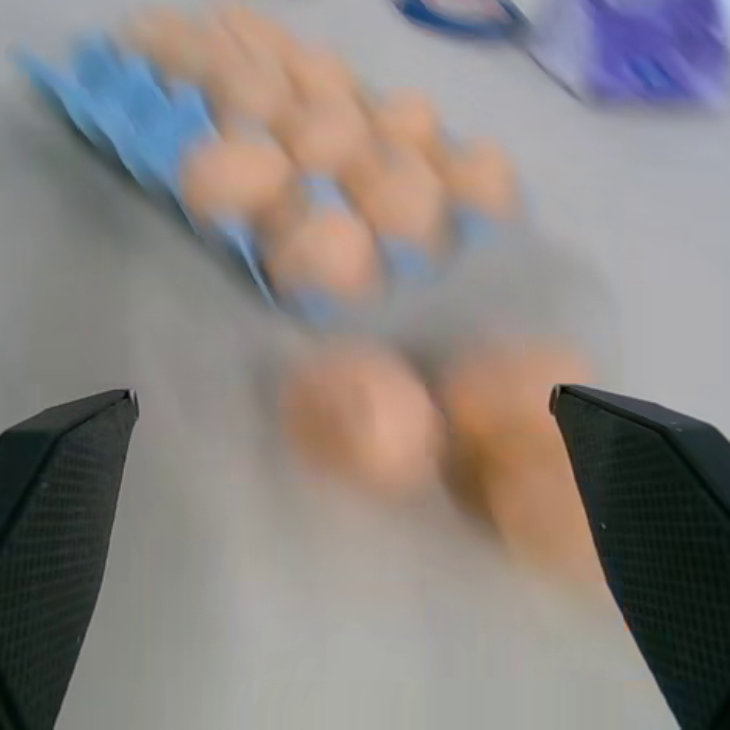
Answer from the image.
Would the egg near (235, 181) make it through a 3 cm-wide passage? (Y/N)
N.
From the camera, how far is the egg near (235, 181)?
~0.246 m.
